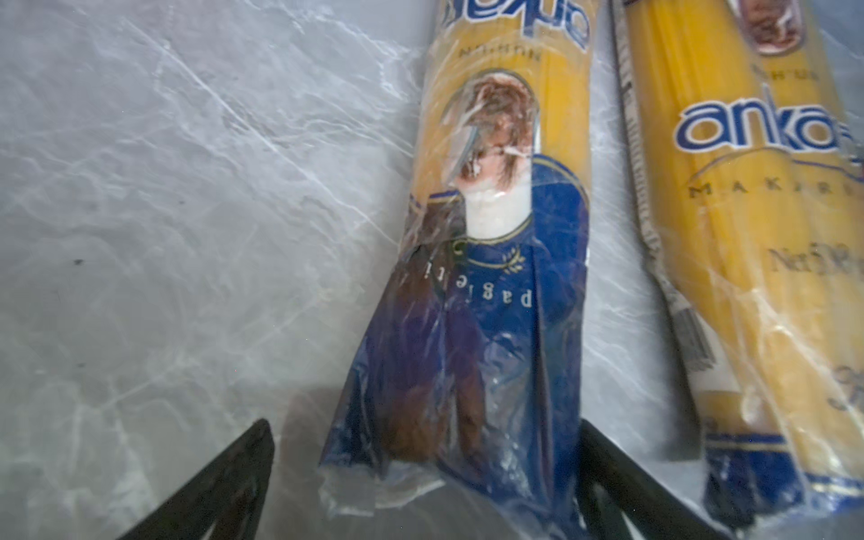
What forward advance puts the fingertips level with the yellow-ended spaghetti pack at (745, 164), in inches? Roughly 1.6 in ahead of the tips.
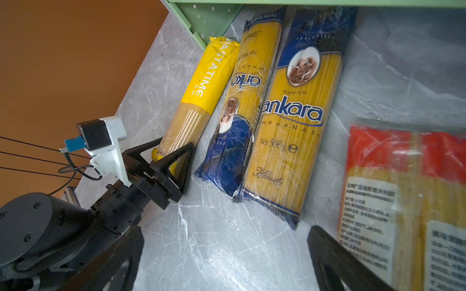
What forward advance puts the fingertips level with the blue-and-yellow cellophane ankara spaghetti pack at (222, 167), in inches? Roughly 4.5 in ahead of the tips.
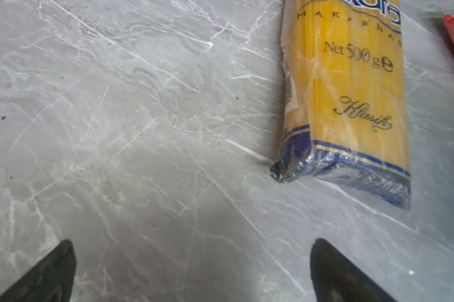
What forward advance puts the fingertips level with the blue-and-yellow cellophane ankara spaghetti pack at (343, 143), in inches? Roughly 1.6 in ahead of the tips.
